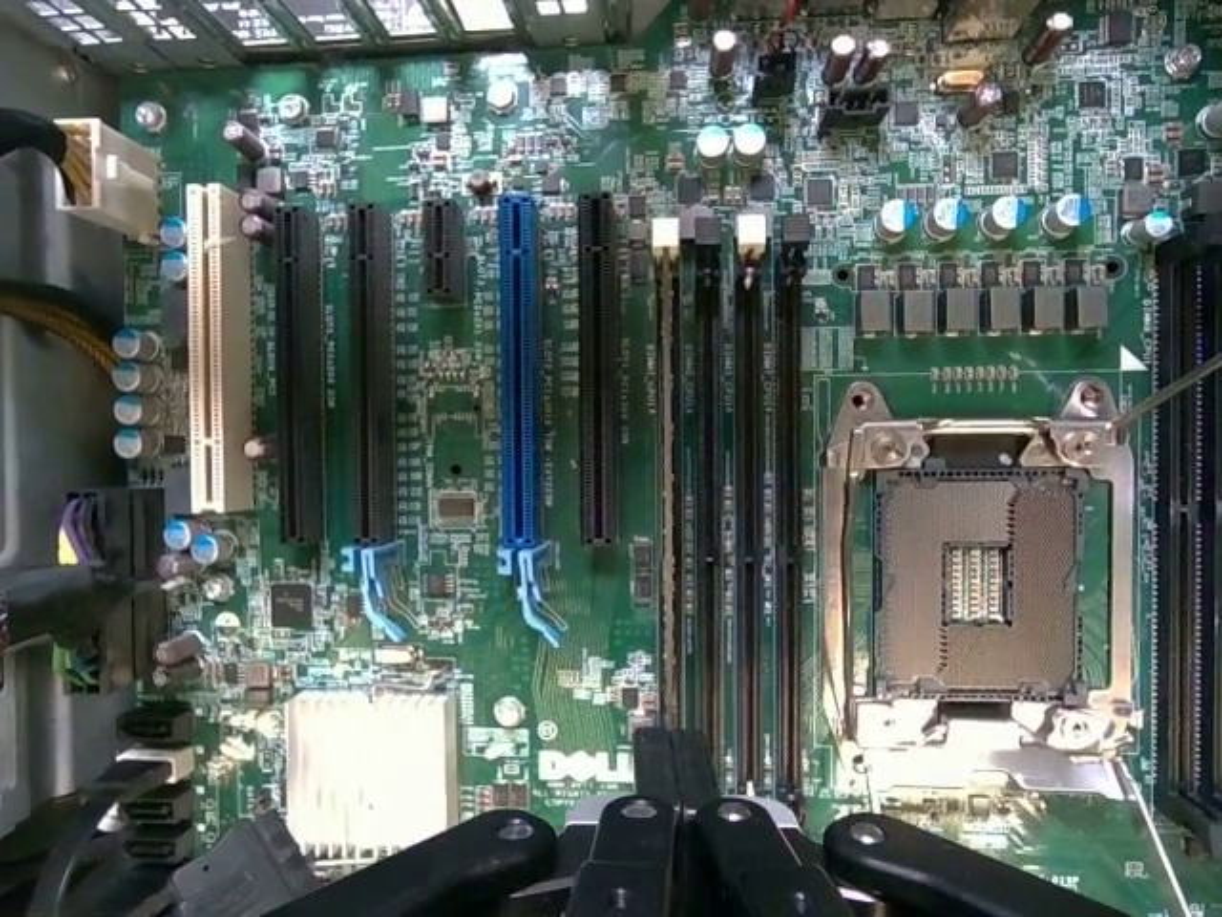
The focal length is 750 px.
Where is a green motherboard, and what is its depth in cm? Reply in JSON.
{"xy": [739, 304], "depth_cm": 19.2}
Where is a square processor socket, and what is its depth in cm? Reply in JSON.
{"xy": [974, 545], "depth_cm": 19.1}
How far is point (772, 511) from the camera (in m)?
0.20
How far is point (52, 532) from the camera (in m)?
0.20
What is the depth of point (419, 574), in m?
0.21
